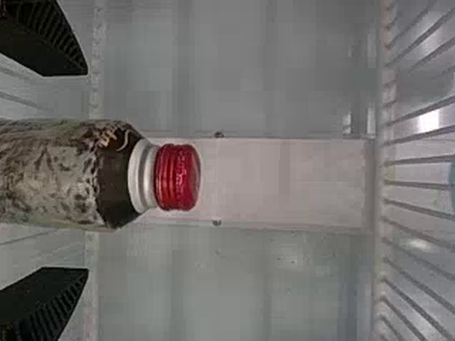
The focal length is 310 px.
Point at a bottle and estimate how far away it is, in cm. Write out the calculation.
Position in the image: (54, 174)
Edges: (78, 227), (81, 121)
Apparent size = √((81 - 78)² + (227 - 121)²) = 106 px
Real size ≈ 5.8 cm
Distance from the camera = focal length · real size / apparent size = 310 · 5.8 / 106 = 17.0 cm
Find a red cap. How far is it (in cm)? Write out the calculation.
Position in the image: (178, 161)
Edges: (177, 145), (177, 209)
Apparent size = 209 - 145 = 64 px
Real size ≈ 3.4 cm
Distance from the camera = focal length · real size / apparent size = 310 · 3.4 / 64 = 16.5 cm
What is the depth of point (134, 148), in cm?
16.2
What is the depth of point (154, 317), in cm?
33.4
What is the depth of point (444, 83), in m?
0.193
